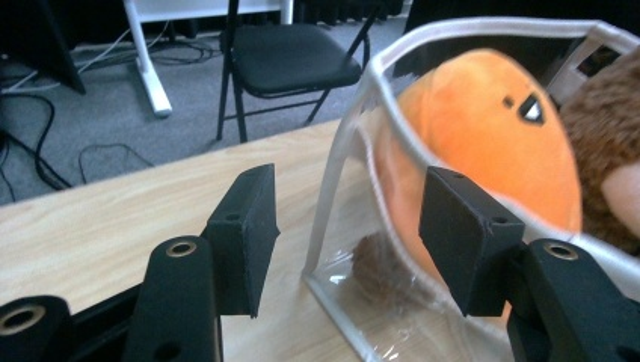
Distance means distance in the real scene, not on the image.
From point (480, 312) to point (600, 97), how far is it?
0.661 ft

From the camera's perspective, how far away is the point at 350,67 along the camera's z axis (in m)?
0.97

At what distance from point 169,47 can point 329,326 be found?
194.8 centimetres

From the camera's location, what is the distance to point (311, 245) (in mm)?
265

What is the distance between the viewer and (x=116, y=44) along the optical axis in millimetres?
1669

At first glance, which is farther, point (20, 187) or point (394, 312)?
point (20, 187)

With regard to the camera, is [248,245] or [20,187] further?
[20,187]

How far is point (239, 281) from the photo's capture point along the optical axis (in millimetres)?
76

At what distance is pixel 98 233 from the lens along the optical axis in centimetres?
30.8

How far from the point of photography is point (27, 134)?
1226 mm

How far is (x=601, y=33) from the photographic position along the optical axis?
0.23 metres

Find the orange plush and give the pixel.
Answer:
(483, 136)

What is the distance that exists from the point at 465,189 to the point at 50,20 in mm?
1429

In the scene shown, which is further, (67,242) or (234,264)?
(67,242)

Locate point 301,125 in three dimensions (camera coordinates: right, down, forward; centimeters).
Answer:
(-8.3, -24.6, 145.1)

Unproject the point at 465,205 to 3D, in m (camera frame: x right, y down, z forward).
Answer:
(0.035, 0.006, 0.079)

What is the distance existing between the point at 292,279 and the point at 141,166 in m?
1.09

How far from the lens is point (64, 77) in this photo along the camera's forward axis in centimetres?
123.1
